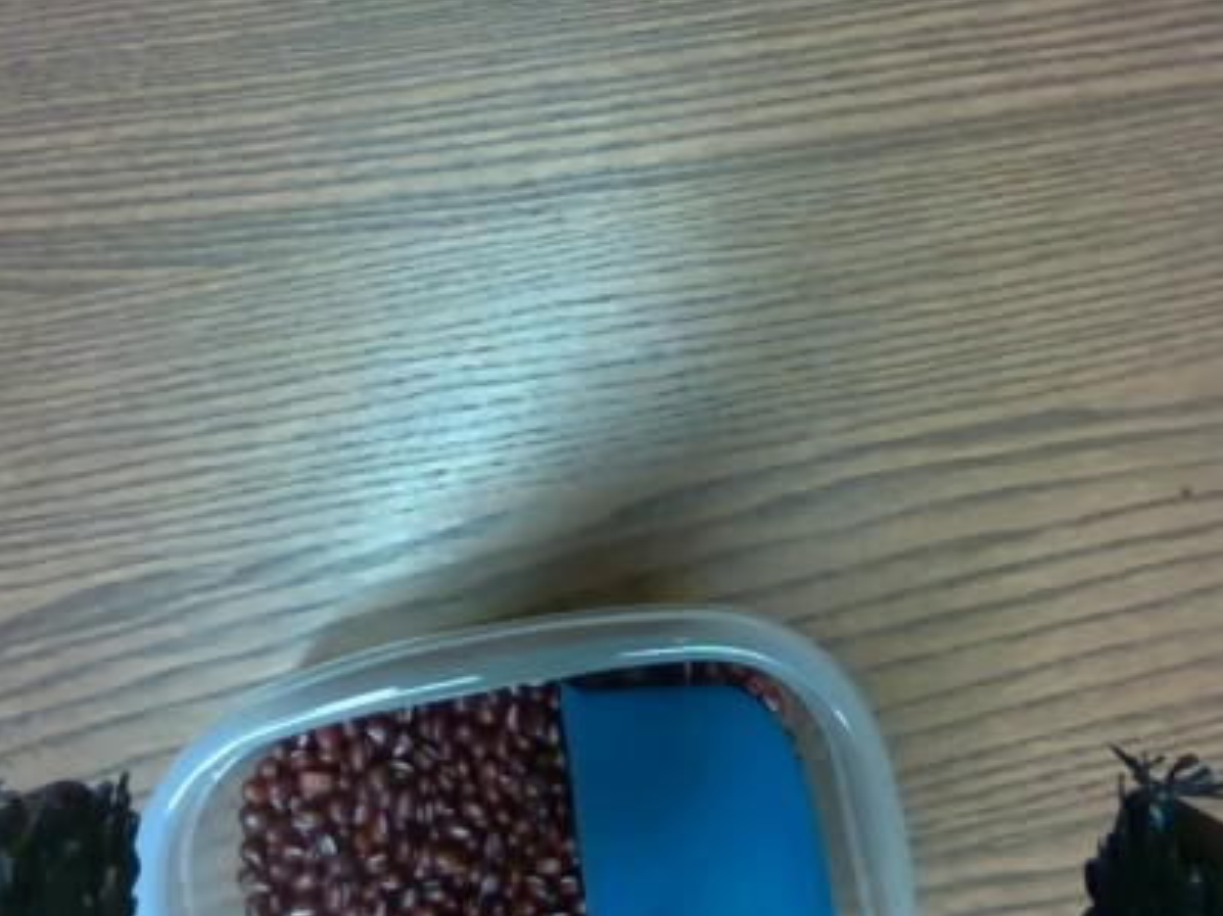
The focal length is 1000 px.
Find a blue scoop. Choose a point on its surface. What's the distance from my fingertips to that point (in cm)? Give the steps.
Where the fingertips would meet: at (623, 837), depth ≈ 9.5 cm
Blue scoop: at (706, 877), depth ≈ 19.1 cm
Ahead = object depth − fingertip depth = 19.1 − 9.5 = 9.6 cm
Right of the fingertips ≈ 1.6 cm
Down from the fingertips ≈ 4.3 cm
Total distance = √(ahead² + right² + down²) = √(9.6² + 1.6² + 4.3²) = 10.6 cm
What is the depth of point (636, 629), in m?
0.206
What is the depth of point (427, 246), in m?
0.270
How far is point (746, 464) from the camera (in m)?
0.276
